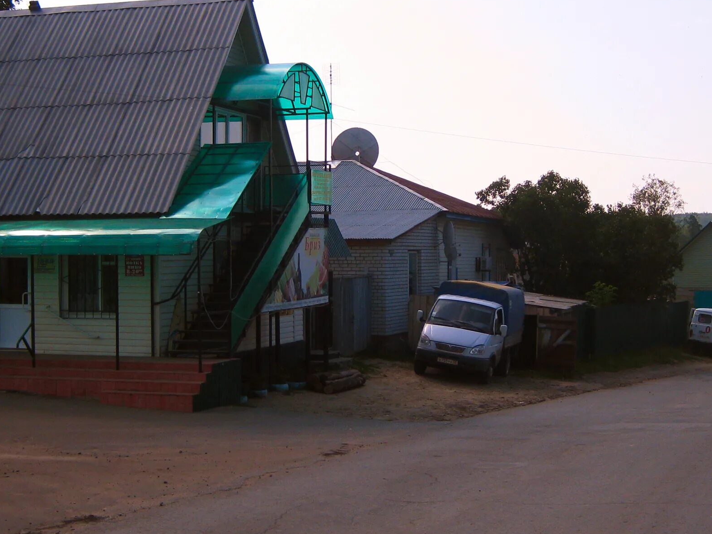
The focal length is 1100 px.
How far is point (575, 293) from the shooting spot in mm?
38566

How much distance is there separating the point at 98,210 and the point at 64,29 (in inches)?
234

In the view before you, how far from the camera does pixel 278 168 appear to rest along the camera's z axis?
24036 millimetres

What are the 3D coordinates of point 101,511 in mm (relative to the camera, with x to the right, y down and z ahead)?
(-2358, 2266, 10221)

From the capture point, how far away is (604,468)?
1289 cm

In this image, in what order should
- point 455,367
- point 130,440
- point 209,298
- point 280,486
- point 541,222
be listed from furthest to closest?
point 541,222, point 455,367, point 209,298, point 130,440, point 280,486

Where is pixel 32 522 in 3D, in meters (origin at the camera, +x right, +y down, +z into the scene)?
(-2.85, 2.25, 9.70)

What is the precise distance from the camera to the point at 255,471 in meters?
12.5

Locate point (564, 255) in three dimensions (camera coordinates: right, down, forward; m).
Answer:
(7.17, -0.41, 37.86)

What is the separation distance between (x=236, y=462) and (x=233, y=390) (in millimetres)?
5792

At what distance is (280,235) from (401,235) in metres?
8.85

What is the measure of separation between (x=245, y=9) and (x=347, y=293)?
8.18 m

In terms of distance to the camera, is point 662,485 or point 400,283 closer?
point 662,485

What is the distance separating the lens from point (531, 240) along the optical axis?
124 feet

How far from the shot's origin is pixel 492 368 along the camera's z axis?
1018 inches

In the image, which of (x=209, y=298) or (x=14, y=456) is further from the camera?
(x=209, y=298)

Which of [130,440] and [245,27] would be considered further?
[245,27]

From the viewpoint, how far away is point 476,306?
25961mm

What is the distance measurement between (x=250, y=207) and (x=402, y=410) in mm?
5685

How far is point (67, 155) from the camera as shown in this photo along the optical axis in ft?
70.0

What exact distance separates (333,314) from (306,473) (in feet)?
47.9

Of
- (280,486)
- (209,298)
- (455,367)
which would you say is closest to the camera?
(280,486)

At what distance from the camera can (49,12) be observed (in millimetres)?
24397
